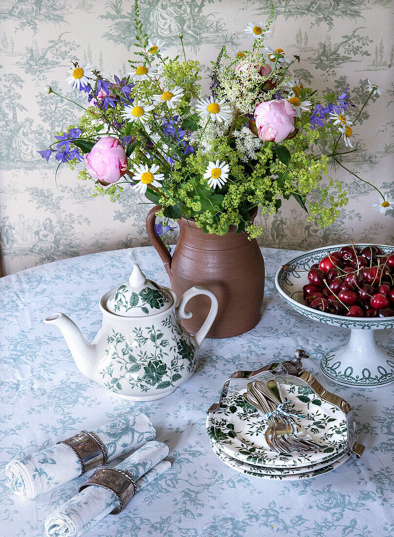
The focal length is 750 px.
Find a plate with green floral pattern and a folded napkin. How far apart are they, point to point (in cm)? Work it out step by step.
Plate with green floral pattern: pixel (284, 471), depth ≈ 90.6 cm
Folded napkin: pixel (69, 463), depth ≈ 91.4 cm
Difference in the image plane ≈ 26.3 cm
Depth difference = 91.4 - 90.6 = 0.8 cm
Total distance = √(difference in the image plane² + depth difference²) = √(26.3² + 0.8²) = 26.3 cm
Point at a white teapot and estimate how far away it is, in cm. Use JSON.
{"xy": [139, 339], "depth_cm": 103.7}
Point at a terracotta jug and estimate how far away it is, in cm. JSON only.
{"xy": [215, 274], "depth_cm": 118.3}
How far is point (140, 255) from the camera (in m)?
1.580
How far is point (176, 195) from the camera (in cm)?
108.8
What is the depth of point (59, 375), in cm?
113.8
